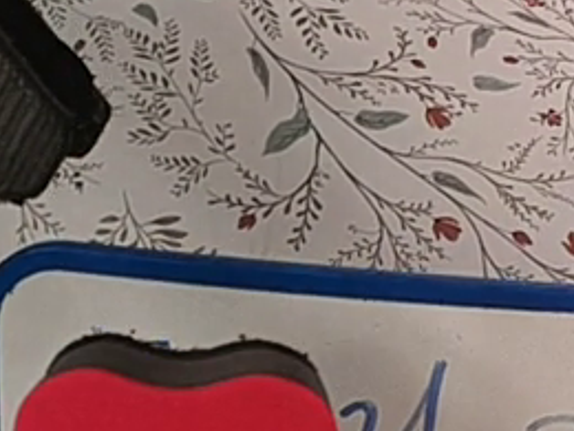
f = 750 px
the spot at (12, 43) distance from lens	0.11 m
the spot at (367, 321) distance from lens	0.16 m
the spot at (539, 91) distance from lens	0.44 m
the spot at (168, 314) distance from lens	0.16 m
